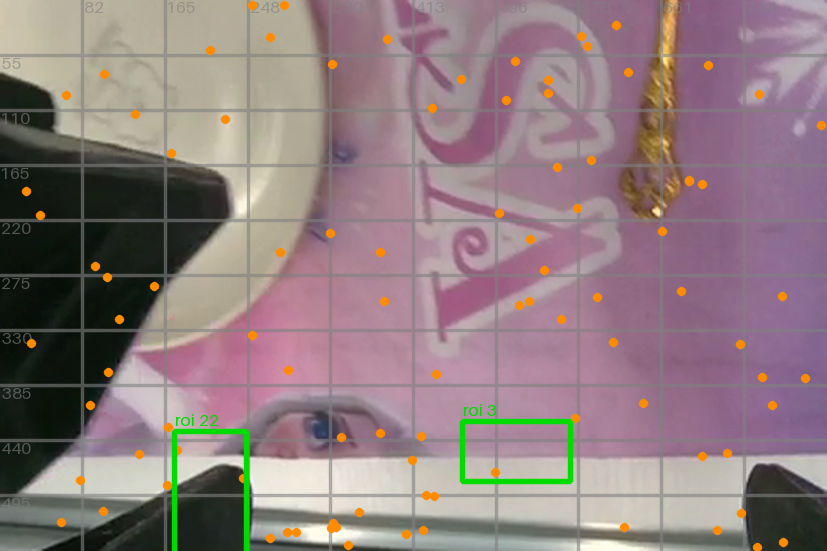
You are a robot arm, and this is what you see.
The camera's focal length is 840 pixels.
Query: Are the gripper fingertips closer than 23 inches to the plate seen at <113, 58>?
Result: Yes
